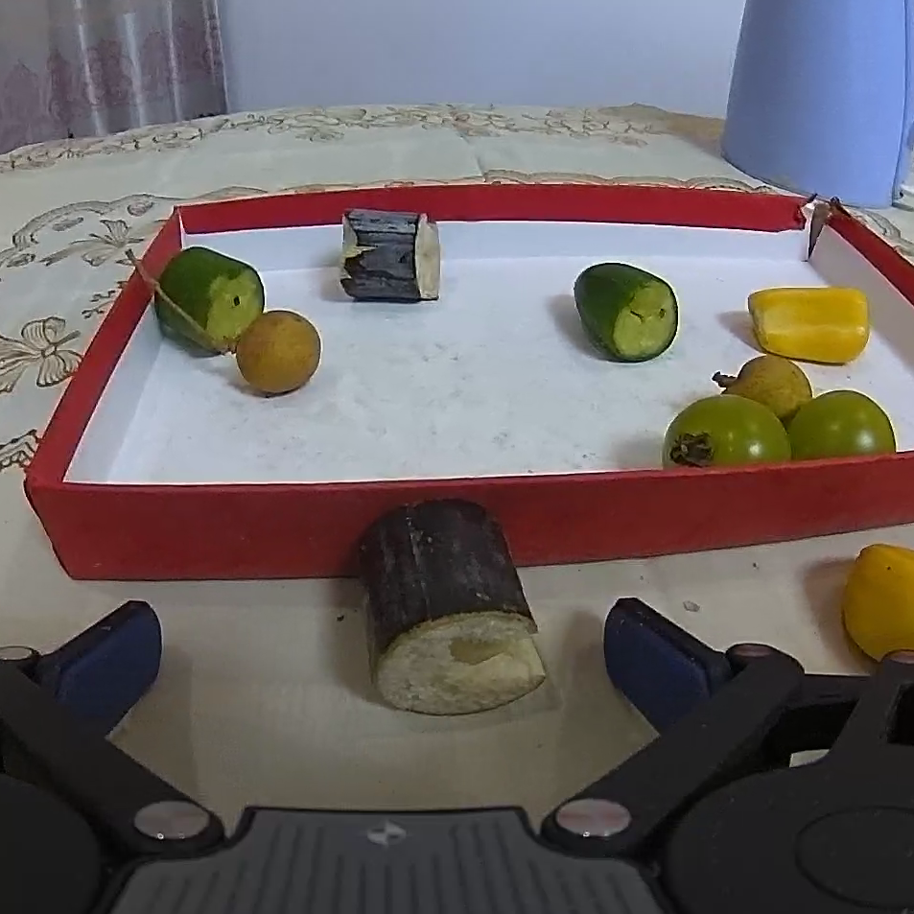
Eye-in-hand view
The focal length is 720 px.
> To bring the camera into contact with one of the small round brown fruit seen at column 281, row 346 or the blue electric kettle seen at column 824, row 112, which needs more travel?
the blue electric kettle
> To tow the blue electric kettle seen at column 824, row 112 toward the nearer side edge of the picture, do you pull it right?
yes
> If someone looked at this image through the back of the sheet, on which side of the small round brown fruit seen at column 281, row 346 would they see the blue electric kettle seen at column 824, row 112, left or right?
left
